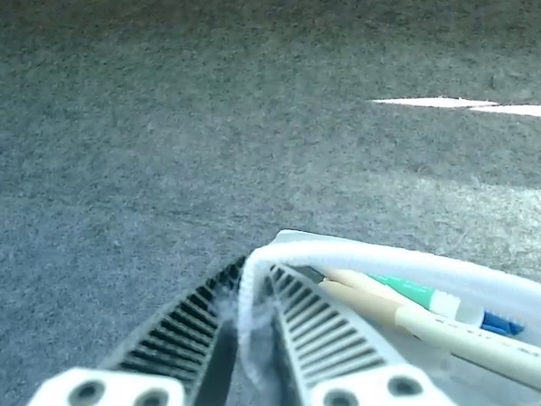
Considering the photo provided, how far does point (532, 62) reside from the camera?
1.099 ft

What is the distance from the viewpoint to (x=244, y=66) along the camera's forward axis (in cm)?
36.2

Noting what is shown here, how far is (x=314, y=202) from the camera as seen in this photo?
1.012 ft

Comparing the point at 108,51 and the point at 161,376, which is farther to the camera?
the point at 108,51

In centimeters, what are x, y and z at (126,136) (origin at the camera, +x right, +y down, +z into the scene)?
(-12.4, -5.7, 34.7)

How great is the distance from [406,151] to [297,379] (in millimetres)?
263

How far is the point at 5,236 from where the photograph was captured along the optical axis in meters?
0.324

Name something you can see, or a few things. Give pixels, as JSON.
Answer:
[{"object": "translucent white plastic pouch", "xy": [395, 257]}, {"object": "teal-and-blue pen", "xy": [403, 291]}, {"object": "long cream pen", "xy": [449, 338]}]

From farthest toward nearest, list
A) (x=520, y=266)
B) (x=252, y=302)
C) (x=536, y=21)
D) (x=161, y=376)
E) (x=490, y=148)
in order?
(x=536, y=21), (x=490, y=148), (x=520, y=266), (x=252, y=302), (x=161, y=376)

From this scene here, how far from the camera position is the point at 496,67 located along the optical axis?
336 millimetres

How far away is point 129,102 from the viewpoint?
36.0 centimetres

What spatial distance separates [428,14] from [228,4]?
18.5 centimetres

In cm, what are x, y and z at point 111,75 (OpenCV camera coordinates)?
(-14.7, -11.8, 37.3)

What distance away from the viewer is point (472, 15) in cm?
35.8

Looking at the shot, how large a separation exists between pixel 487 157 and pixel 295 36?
19.4 cm

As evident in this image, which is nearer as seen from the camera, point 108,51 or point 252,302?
point 252,302

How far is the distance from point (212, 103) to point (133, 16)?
0.136m

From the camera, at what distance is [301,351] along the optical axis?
9.4 centimetres
